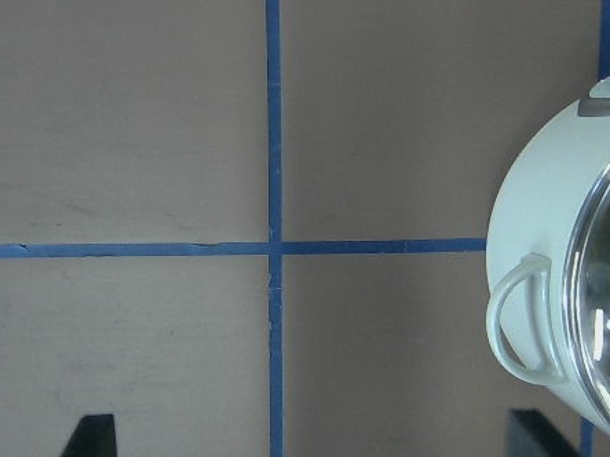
The depth of the spot at pixel (x=270, y=92) exceeds that of the pot near (x=541, y=211) by 7.1 centimetres.
Looking through the camera, the spot at pixel (x=579, y=44) is about 47.0 centimetres away.
The picture puts the spot at pixel (x=539, y=242) at a depth of 38.3 centimetres.
Judging by eye, the spot at pixel (x=50, y=454) is 49.2 centimetres from the camera.
The range from the camera to the spot at pixel (x=26, y=453) is 49.1 centimetres.
The depth of the spot at pixel (x=581, y=256) is 35.5 centimetres.
